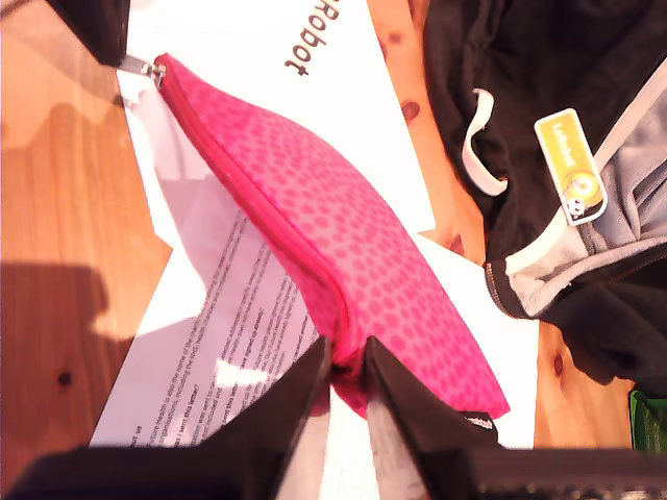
Determine whether the surface at x=557, y=180 or the red zipper tape seen at x=251, y=193 is closer to the camera. Return JSON. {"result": "red zipper tape seen at x=251, y=193"}
Determine whether the surface at x=117, y=119 or the surface at x=43, y=407 is closer to the camera. Return JSON. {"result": "surface at x=43, y=407"}
Determine whether the surface at x=32, y=410 or the surface at x=158, y=234 is closer to the camera. Return JSON. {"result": "surface at x=32, y=410"}
what is distance of the surface at x=351, y=472 to the camera
[meters] A rough figure will do. Return JSON. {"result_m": 0.29}
